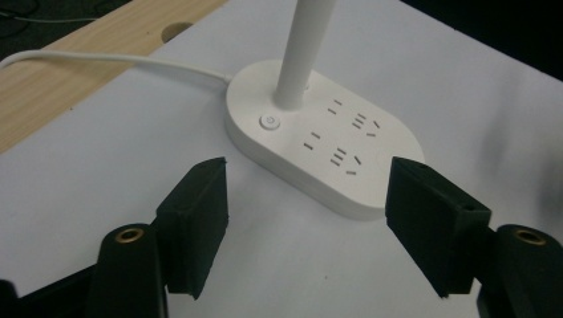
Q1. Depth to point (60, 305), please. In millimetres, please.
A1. Looks like 61 millimetres.

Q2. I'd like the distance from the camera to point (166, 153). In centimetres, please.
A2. Its depth is about 23.5 centimetres.

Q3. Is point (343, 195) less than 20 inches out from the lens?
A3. Yes.

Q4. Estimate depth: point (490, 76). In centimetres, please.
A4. Depth: 36.5 centimetres.

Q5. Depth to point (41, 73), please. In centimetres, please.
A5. Somewhere near 27.5 centimetres.

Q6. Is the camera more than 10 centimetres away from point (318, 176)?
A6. Yes.

